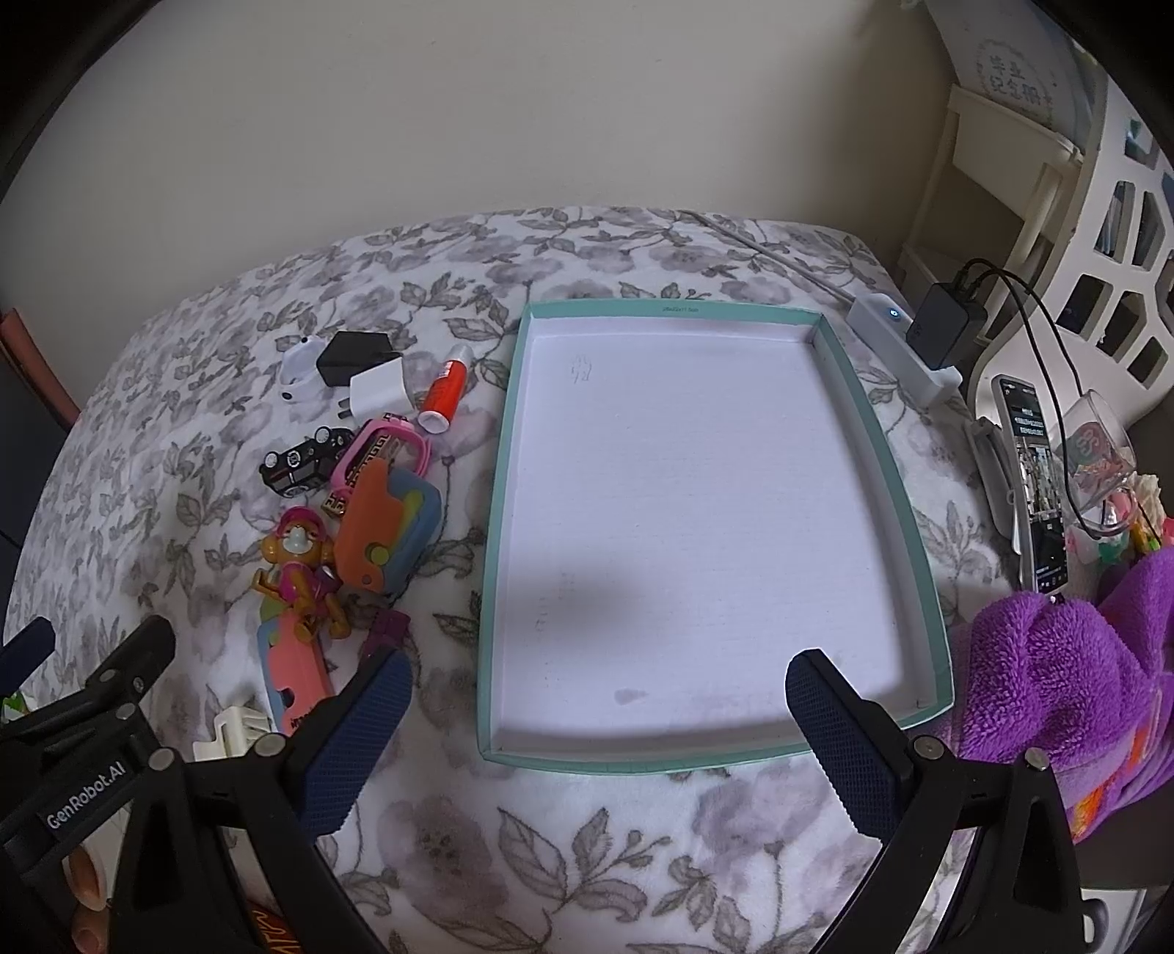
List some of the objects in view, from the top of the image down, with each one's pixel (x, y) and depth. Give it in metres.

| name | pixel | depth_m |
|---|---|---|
| white power strip | [880, 322] | 0.302 |
| black power adapter | [946, 323] | 0.238 |
| black box | [348, 354] | 0.295 |
| pink plastic toy | [400, 428] | 0.256 |
| black toy car | [304, 467] | 0.248 |
| white shallow box lid | [691, 500] | 0.252 |

